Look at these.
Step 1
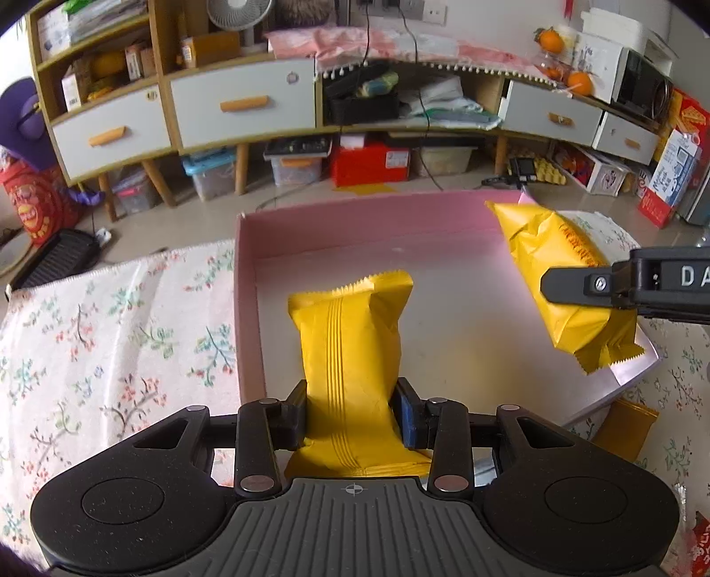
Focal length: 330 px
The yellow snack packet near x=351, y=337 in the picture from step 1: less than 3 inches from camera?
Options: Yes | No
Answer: No
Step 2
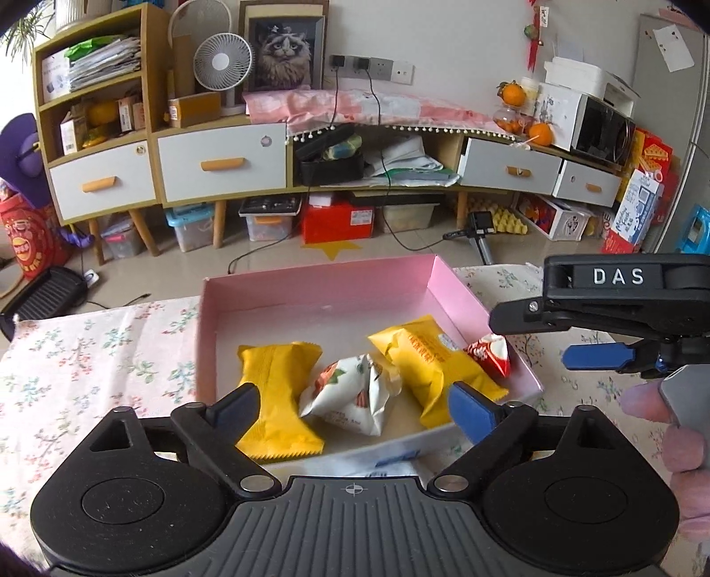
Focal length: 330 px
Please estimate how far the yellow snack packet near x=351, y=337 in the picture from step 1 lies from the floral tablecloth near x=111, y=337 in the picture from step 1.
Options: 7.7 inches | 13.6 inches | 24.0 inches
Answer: 7.7 inches
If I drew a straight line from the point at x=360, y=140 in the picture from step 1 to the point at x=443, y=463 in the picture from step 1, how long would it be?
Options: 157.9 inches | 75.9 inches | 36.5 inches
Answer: 36.5 inches
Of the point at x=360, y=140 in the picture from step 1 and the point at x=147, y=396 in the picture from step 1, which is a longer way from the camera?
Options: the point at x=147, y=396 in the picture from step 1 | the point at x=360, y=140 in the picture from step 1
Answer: the point at x=360, y=140 in the picture from step 1
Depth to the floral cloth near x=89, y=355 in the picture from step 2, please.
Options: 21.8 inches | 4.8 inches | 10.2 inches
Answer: 10.2 inches
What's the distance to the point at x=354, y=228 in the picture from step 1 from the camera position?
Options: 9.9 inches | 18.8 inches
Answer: 9.9 inches
